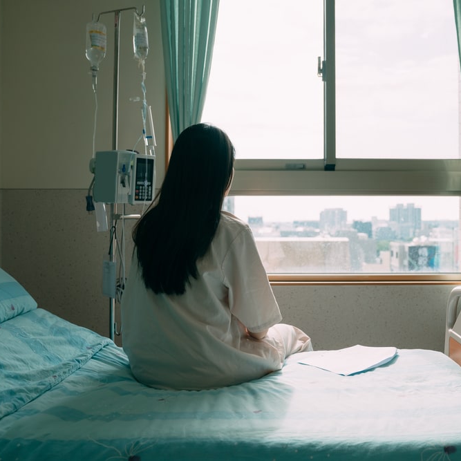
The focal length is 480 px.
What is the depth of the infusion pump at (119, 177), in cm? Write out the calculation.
Edge pixels: (93, 177), (154, 177)
Actual size ≈ 26.2 cm
Size in the image = 154 - 93 = 61 px
Depth = focal length * actual size / size in the image = 480 * 26.2 / 61 = 206.2 cm
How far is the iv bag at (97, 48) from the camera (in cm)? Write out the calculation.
Edge pixels: (97, 21), (95, 70)
Actual size ≈ 21.9 cm
Size in the image = sqrt((97 - 95)^2 + (70 - 21)^2) = 49 px
Depth = focal length * actual size / size in the image = 480 * 21.9 / 49 = 214.5 cm
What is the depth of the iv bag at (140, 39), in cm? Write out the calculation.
Edge pixels: (141, 15), (141, 60)
Actual size ≈ 20.7 cm
Size in the image = 60 - 15 = 45 px
Depth = focal length * actual size / size in the image = 480 * 20.7 / 45 = 220.8 cm
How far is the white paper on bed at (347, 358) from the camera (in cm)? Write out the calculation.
Edge pixels: (302, 364), (396, 348)
Actual size ≈ 33.7 cm
Size in the image = sqrt((396 - 302)^2 + (364 - 348)^2) = 95 px
Depth = focal length * actual size / size in the image = 480 * 33.7 / 95 = 170.3 cm
